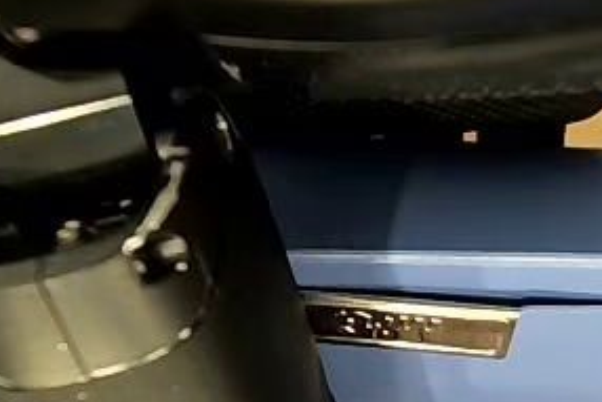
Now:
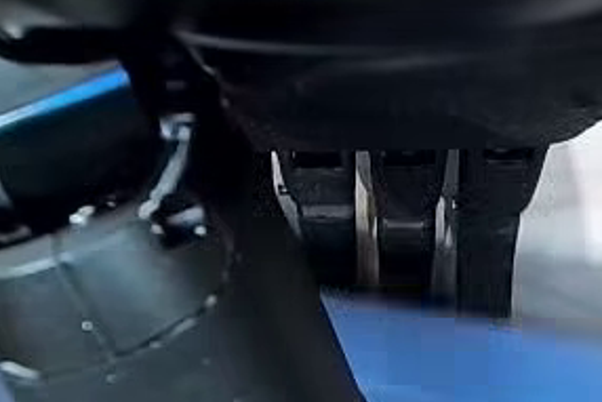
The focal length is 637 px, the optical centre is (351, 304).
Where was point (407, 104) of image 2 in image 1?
on the gripper
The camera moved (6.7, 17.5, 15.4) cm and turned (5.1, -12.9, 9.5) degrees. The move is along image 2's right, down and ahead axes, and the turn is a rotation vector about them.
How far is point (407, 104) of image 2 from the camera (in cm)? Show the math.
Same point in image 1: it moves with the camera, so can't triangulate
Depth ≈ 6.2 cm
